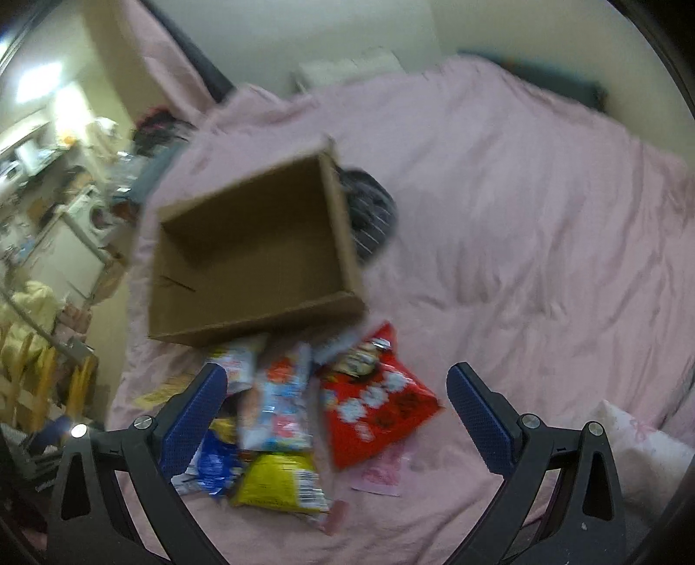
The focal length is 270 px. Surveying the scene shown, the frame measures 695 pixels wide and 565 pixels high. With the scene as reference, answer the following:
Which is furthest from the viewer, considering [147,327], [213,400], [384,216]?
[384,216]

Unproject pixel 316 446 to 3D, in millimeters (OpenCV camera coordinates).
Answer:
(-20, 156, 235)

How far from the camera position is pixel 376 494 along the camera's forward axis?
188 mm

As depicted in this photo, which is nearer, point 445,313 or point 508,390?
point 508,390

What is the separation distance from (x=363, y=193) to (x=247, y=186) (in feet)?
0.567

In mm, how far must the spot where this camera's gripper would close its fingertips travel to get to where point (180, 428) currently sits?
81

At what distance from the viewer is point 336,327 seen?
31.5cm

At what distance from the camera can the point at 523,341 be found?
0.747 feet

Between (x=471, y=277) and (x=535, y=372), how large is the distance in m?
0.140

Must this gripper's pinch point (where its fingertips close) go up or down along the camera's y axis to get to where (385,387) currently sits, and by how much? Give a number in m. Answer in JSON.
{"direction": "down", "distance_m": 0.047}

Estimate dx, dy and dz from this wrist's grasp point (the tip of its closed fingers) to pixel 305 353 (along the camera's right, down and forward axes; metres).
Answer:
(-0.033, 0.029, 0.139)

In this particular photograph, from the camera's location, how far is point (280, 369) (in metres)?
0.257

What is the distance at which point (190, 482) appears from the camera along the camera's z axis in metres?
0.187

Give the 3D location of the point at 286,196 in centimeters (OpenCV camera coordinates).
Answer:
(-6.8, -12.5, 34.1)

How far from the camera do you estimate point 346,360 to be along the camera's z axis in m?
0.251

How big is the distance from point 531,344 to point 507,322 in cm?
3.8

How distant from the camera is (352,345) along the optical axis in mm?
286

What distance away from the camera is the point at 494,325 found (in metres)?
0.251

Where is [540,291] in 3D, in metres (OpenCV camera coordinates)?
(0.239, 0.002, 0.248)

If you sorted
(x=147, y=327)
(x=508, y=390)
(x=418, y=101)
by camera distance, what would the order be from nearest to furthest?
(x=508, y=390), (x=147, y=327), (x=418, y=101)

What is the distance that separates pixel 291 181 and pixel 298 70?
4.783ft

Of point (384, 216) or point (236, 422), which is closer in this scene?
point (236, 422)

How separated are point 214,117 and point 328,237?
0.804 meters

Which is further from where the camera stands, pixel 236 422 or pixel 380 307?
pixel 380 307

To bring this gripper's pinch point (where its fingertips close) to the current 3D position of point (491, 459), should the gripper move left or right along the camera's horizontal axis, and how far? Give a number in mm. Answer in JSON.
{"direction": "right", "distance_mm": 50}

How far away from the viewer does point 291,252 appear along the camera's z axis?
0.374m

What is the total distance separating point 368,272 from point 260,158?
58.3 cm
